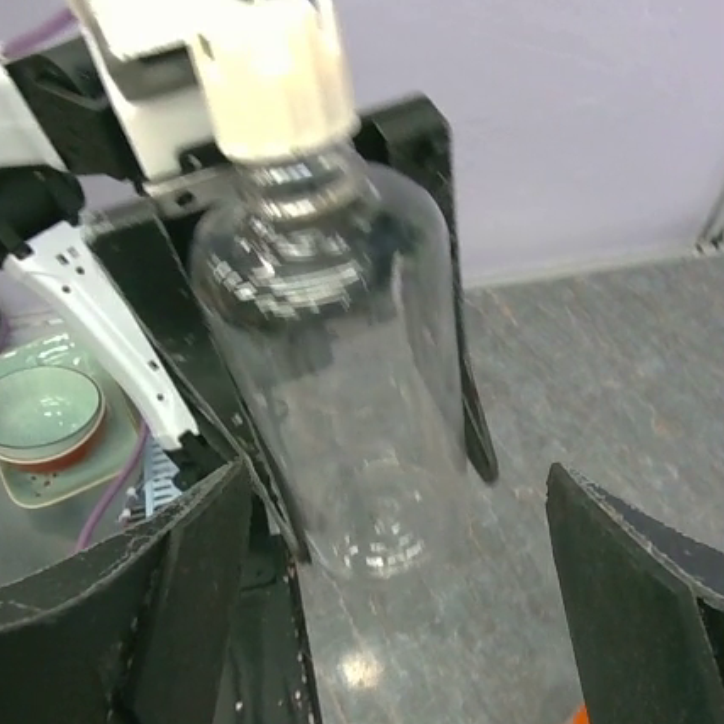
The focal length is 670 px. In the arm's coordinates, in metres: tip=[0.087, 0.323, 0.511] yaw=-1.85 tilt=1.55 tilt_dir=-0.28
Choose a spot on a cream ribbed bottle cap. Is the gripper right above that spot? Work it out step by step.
Cream ribbed bottle cap: pixel (268, 60)
Going straight down, the gripper lands: below the picture
Gap right in the picture ≈ -0.030 m
Gap up in the picture ≈ 0.056 m
Picture right, in the arm's axes = (cos(yaw), sin(yaw)) = (cos(-1.85), sin(-1.85)) = (-0.276, -0.961)
Picture up, in the arm's axes = (-sin(yaw), cos(yaw)) = (0.961, -0.276)
Move = gap right × picture right + gap up × picture up = -0.030 × (-0.276, -0.961) + 0.056 × (0.961, -0.276) = (0.062, 0.013) m
New position = tip + move = (0.087, 0.323) + (0.062, 0.013) = (0.149, 0.336) m
Distance to move = √(0.062² + 0.013²) = 0.063 m
Lined up (within 0.02 m)? 0.063 ≥ 0.02, so no
